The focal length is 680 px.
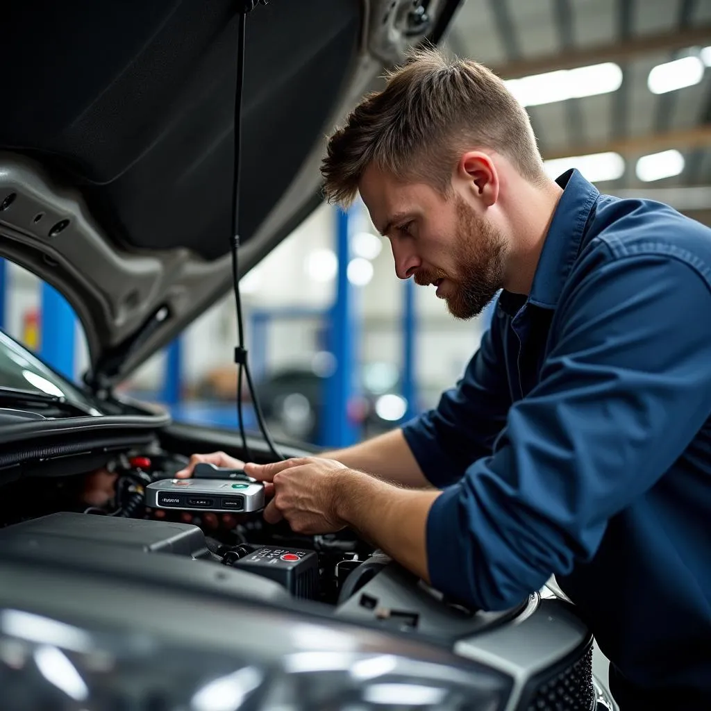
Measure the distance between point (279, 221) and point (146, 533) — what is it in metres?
0.98

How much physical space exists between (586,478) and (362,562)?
34 centimetres

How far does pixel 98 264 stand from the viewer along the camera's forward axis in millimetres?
1430

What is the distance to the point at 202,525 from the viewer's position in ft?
3.81

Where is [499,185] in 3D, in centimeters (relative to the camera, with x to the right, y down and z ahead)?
(20, -24, 94)

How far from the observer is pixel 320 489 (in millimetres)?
914

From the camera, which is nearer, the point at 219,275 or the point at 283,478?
the point at 283,478

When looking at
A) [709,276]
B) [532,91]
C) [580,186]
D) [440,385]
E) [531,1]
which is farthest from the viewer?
[440,385]

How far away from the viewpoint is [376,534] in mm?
791

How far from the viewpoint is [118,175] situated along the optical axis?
1192 mm

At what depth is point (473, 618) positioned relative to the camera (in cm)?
73

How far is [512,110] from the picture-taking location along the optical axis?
99 centimetres

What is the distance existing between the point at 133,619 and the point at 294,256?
13331 millimetres

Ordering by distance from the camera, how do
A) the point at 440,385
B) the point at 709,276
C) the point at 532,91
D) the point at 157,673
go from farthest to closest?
the point at 440,385, the point at 532,91, the point at 709,276, the point at 157,673

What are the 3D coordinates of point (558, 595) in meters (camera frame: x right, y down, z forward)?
(0.29, 0.34, 0.96)

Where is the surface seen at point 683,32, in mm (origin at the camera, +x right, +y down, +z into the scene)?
(2023, -1989, 4188)

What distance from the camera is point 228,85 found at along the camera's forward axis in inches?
45.5

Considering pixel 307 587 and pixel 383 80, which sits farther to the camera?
pixel 383 80

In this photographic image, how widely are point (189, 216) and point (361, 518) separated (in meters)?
0.89

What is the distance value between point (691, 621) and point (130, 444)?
0.95 meters

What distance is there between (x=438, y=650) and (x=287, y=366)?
10749mm

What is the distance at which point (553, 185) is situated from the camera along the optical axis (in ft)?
3.32

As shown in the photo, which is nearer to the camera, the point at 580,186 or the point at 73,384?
the point at 580,186
